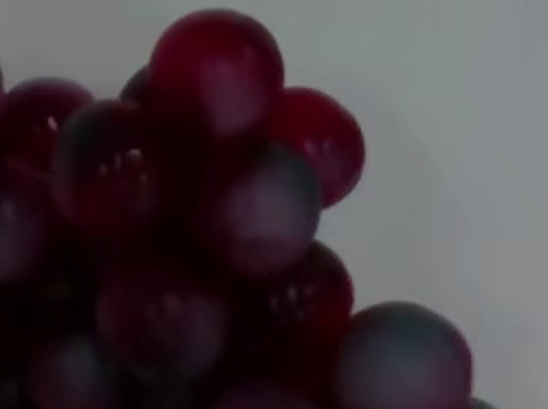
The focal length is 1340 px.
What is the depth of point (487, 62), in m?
0.27
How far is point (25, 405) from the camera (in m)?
0.20
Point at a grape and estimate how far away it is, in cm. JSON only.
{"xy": [148, 302], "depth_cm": 18.1}
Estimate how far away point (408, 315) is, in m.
0.18
